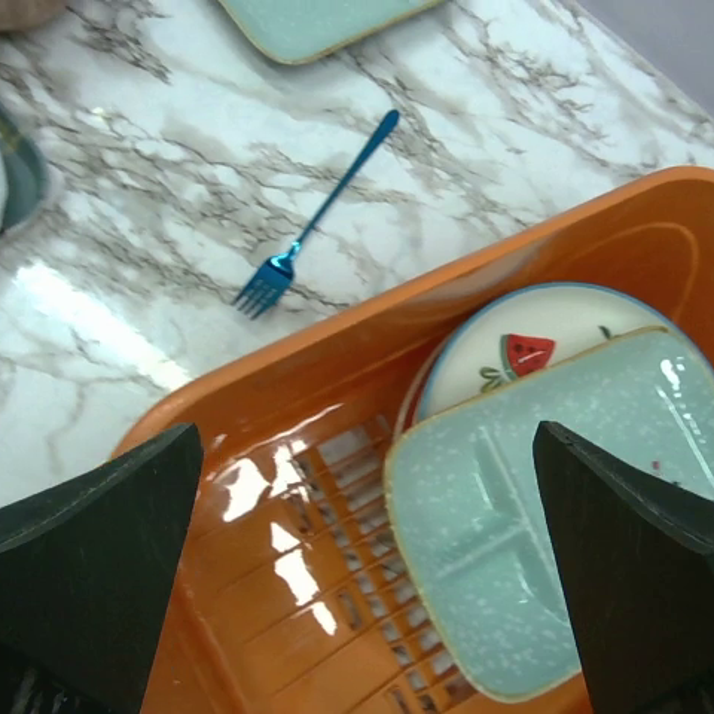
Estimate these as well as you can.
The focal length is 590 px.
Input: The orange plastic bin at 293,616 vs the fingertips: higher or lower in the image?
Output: In the image, the orange plastic bin at 293,616 appears lower than the fingertips.
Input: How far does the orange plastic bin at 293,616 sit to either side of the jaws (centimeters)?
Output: 4.9 cm to the left, roughly.
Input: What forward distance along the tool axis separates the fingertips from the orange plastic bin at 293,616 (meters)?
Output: 0.023 m along the approach axis.
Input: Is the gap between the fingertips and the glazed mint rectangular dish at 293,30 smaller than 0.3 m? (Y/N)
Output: N
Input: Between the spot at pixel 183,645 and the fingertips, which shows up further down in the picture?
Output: In the picture, the spot at pixel 183,645 appears further down.
